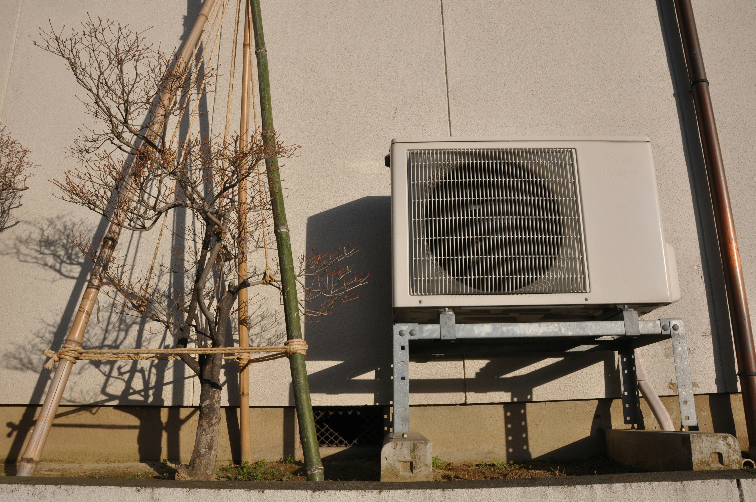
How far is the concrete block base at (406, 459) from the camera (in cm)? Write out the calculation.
Endpoints: (380, 457), (432, 457)
True size ≈ 19.2 cm
Size in pixels = 432 - 380 = 52 px
Focal length ≈ 530 px
Depth = focal length * true size / size in pixels = 530 * 19.2 / 52 = 195.7 cm
